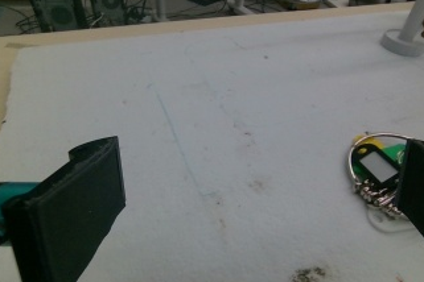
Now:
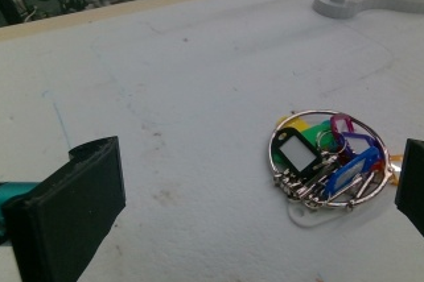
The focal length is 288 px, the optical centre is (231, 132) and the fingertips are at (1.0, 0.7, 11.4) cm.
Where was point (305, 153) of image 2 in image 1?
[387, 167]
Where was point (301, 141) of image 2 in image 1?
[382, 157]
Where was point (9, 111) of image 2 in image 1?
[121, 96]
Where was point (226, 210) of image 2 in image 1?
[312, 205]
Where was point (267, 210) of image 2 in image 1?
[348, 211]
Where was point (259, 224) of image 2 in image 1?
[342, 222]
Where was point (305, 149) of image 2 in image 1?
[387, 164]
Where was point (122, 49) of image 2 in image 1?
[211, 58]
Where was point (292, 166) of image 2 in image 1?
[373, 177]
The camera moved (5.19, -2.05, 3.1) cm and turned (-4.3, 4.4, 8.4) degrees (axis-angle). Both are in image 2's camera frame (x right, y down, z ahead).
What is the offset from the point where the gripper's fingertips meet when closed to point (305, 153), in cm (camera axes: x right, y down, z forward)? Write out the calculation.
Same point in image 1: (387, 167)
Lens distortion: small
With the camera's turn undone = (387, 167) rotated by (4.3, -4.4, -8.4) degrees = (361, 124)
Disparity in x = 361 - 305 = 56 px
Pixels from centre = 361 - 231 = 130 px
Depth = (focal length * move right - pixels from centre * move ahead) / disparity = (288 * 5.19 - 130 * 3.1) / 56 = (1494.72 - 403) / 56 = 1091.72 / 56 = 19.5 cm
Right of the camera = (x - centre x) * depth / focal length = (305 - 231) * 19.5 / 288 = 5.0 cm
Down from the camera = (y - centre y) * depth / focal length = (153 - 132) * 19.5 / 288 = 1.4 cm
From the fingertips = (right, down, depth) - fingertips = (5.0, 1.4, 19.5) - (1.0, 0.7, 11.4) = (4.0, 0.7, 8.1) cm
Is that point where the fingertips would close? no
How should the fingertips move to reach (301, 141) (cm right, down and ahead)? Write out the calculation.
Same point in image 1: (382, 157)
Lens distortion: small
With the camera's turn undone = (382, 157) rotated by (4.3, -4.4, -8.4) degrees = (355, 115)
Disparity in x = 355 - 301 = 54 px
Pixels from centre = 355 - 231 = 124 px
Depth = (focal length * move right - pixels from centre * move ahead) / disparity = (288 * 5.19 - 124 * 3.1) / 54 = (1494.72 - 384.4) / 54 = 1110.32 / 54 = 20.6 cm
Right of the camera = (x - centre x) * depth / focal length = (301 - 231) * 20.6 / 288 = 5.0 cm
Down from the camera = (y - centre y) * depth / focal length = (141 - 132) * 20.6 / 288 = 0.6 cm
From the fingertips = (right, down, depth) - fingertips = (5.0, 0.6, 20.6) - (1.0, 0.7, 11.4) = (4.0, -0.1, 9.2) cm
Is that point where the fingertips would close? no
